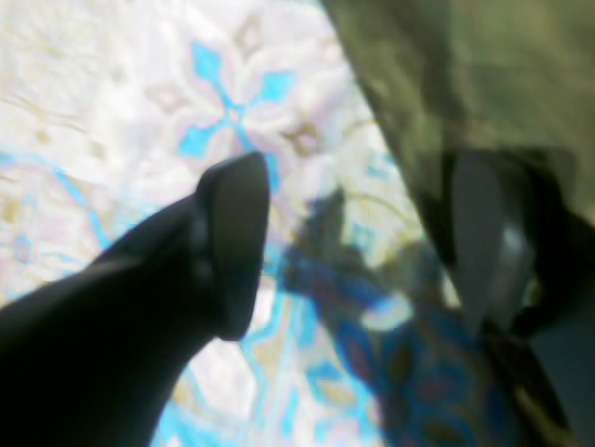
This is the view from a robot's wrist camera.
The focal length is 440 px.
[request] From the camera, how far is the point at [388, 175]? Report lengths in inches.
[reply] The camera is 6.3 inches from the point at [388, 175].
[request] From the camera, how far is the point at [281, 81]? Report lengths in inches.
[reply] The camera is 6.7 inches from the point at [281, 81].
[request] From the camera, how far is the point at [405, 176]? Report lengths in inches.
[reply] The camera is 6.1 inches from the point at [405, 176].
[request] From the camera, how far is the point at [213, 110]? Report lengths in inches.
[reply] The camera is 7.2 inches from the point at [213, 110].
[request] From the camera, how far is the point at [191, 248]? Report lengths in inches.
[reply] The camera is 3.2 inches from the point at [191, 248].
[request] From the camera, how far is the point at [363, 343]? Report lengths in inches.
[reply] The camera is 6.8 inches from the point at [363, 343].
